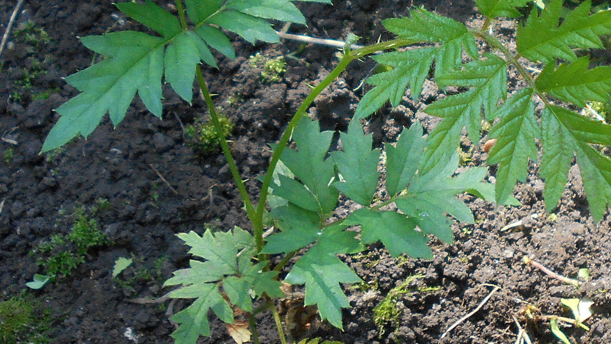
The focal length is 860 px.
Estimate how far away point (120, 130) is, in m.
0.34
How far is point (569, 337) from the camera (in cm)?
30.4
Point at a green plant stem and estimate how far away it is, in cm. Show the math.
Location: (225, 148)
Edge pixels: (198, 65), (254, 236)
Size in pixels = sqrt((254 - 198)^2 + (236 - 65)^2) = 180 px
Actual size: about 5.8 cm
Depth = focal length * actual size / size in pixels = 860 * 5.8 / 180 = 27.7 cm
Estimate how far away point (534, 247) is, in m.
0.32
